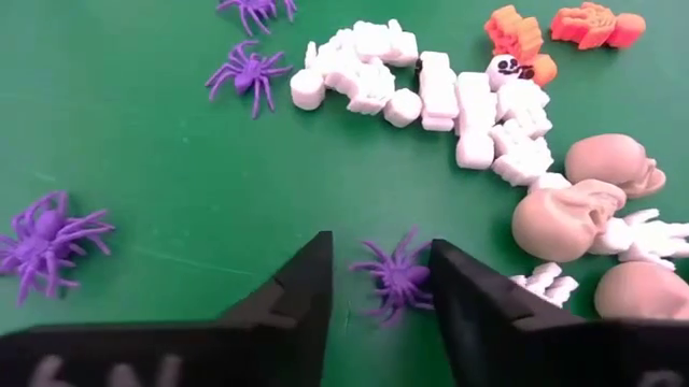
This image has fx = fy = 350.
Now find how far the cream skulls at 565,218 is from the surface at 272,190. Report lengths in centimetres. Roughly is fine. Answer in a sentence.
In the real scene, the surface at 272,190 and the cream skulls at 565,218 are separated by 9 cm, point to point.
Camera distance of the surface at 607,246 in centimetres? Roughly is fine. Answer in a sentence.
From the lens, the surface at 607,246 is about 11 cm away.
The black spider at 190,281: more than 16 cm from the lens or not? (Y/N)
This image doesn't seem to have a black spider in it.
Find a purple spider. Give the pixel, then the depth in centimetres.
396,277, 11 cm
